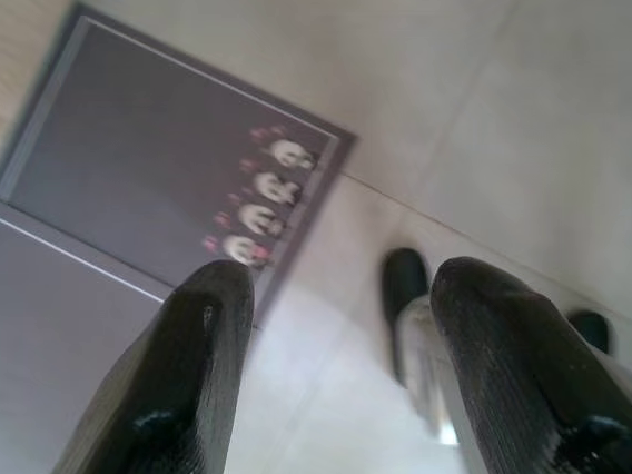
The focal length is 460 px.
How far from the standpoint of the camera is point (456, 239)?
0.634 metres

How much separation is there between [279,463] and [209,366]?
25.56 inches

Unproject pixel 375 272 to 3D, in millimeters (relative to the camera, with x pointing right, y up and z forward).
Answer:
(85, -51, 637)

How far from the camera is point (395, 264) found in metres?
0.632

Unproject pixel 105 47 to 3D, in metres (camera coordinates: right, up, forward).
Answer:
(-0.316, 0.284, 0.670)

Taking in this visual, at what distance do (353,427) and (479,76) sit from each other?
532mm

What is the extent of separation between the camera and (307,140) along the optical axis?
642 mm

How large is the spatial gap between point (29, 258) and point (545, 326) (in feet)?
2.460

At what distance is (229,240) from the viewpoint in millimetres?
640

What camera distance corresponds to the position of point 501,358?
0.229ft

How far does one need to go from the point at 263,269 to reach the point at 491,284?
57.1cm

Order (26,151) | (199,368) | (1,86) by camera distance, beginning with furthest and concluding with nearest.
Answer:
1. (26,151)
2. (1,86)
3. (199,368)

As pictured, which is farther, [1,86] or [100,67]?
[100,67]

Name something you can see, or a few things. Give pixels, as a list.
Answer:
- grey floor mat (165, 191)

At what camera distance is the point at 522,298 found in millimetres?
74

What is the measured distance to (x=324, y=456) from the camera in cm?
62.9

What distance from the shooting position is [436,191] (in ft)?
2.092

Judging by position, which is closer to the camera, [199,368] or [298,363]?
[199,368]
